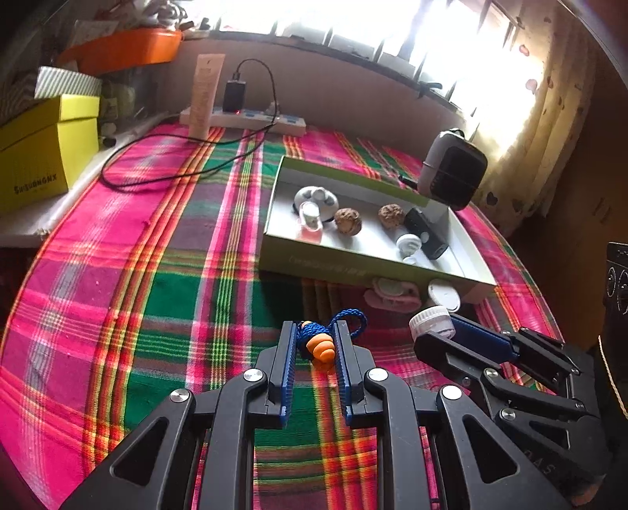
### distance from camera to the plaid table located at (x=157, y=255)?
In camera coordinates, the plaid table located at (x=157, y=255) has a depth of 6 inches.

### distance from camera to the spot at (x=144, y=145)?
In camera coordinates, the spot at (x=144, y=145) has a depth of 11 inches.

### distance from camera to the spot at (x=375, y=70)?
In camera coordinates, the spot at (x=375, y=70) has a depth of 18 inches.

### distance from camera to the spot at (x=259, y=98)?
In camera coordinates, the spot at (x=259, y=98) has a depth of 19 inches.

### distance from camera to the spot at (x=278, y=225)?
In camera coordinates, the spot at (x=278, y=225) has a depth of 9 inches.

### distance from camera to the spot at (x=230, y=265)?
In camera coordinates, the spot at (x=230, y=265) has a depth of 7 inches.

